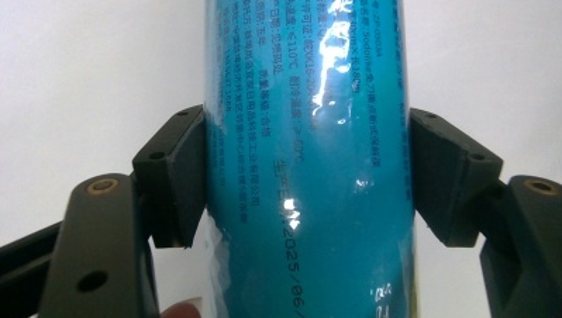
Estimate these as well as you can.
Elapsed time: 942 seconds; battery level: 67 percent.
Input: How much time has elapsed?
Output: The elapsed time is 942 seconds.
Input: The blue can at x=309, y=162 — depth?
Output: 7 centimetres, roughly.
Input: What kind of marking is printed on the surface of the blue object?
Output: Lines of small dark text
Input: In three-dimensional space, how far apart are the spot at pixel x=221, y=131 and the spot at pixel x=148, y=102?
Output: They're about 12 centimetres apart.
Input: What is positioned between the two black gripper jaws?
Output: A blue cylindrical object
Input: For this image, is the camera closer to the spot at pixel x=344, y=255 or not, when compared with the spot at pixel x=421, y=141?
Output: Yes
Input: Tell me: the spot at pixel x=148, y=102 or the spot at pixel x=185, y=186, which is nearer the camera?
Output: Closer: the spot at pixel x=185, y=186
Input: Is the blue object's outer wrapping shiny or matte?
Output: Shiny
